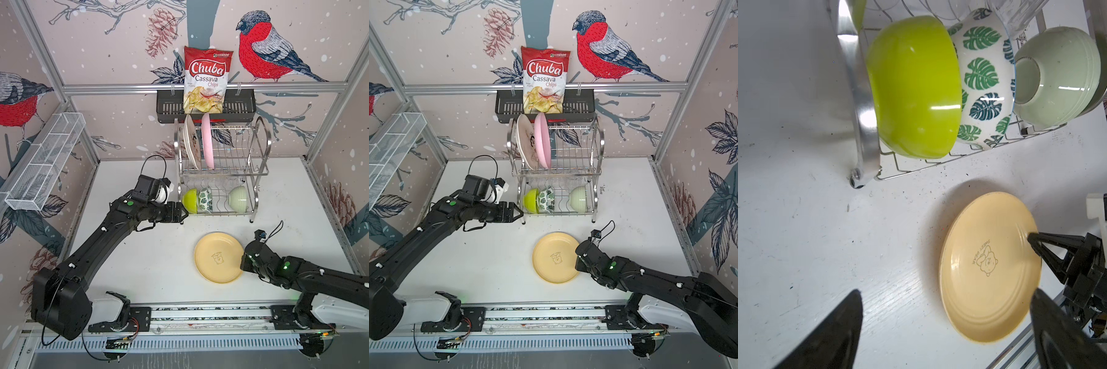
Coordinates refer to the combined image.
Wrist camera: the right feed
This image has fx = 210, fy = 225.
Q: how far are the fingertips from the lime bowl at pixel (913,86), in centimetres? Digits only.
12.0
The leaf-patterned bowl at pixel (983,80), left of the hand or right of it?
right
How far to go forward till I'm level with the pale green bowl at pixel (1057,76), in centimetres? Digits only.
19.4
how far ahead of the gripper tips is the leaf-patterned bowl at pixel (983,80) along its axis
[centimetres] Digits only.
11.8
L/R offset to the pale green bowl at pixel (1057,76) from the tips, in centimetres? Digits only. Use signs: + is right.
12.9
